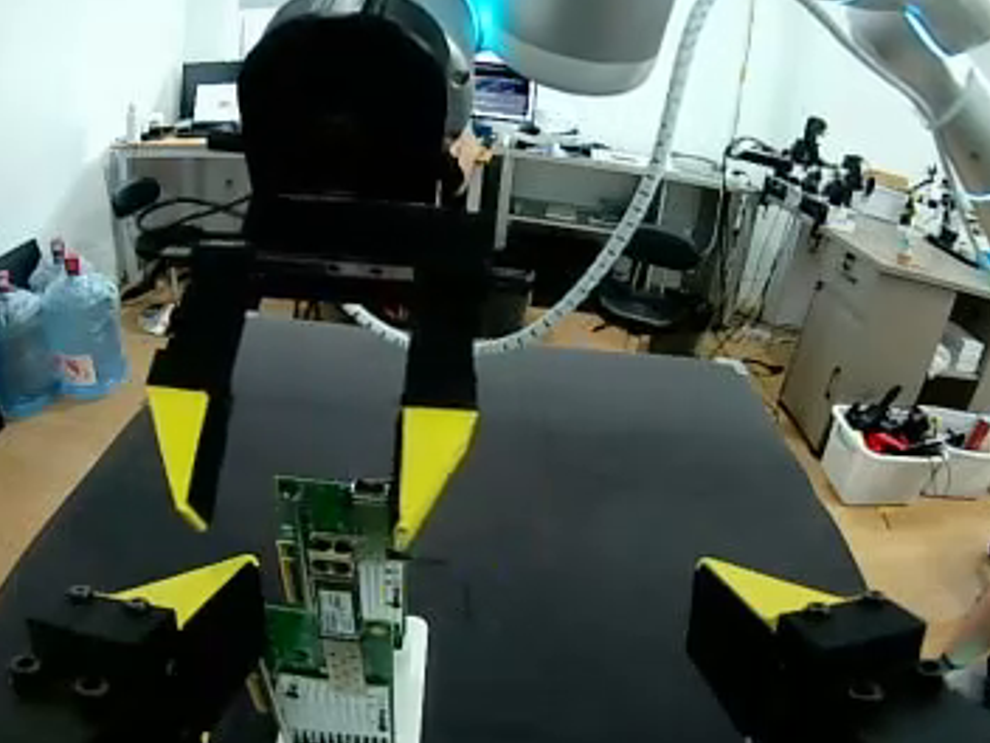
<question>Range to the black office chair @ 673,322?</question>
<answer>201.5cm</answer>
